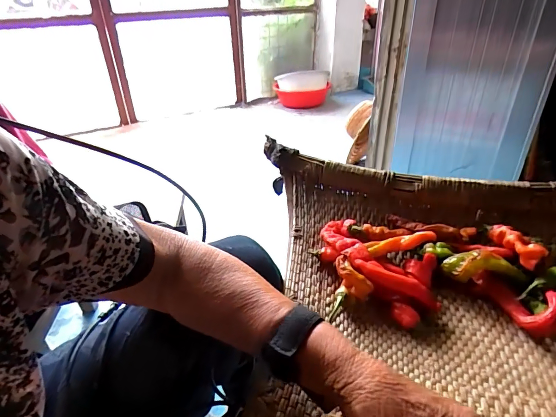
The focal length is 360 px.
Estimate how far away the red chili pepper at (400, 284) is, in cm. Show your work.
Opposite edges: (351, 263), (437, 302)
Physical size ≈ 11.6 cm
Size in pixels = sqrt((437 - 351)^2 + (302 - 263)^2) = 94 px
Distance from the camera = focal length * physical size / size in pixels = 360 * 11.6 / 94 = 44.4 cm
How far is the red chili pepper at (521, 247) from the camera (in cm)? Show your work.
Opposite edges: (493, 225), (539, 263)
Physical size ≈ 7.7 cm
Size in pixels = sqrt((539 - 493)^2 + (263 - 225)^2) = 60 px
Distance from the camera = focal length * physical size / size in pixels = 360 * 7.7 / 60 = 46.2 cm
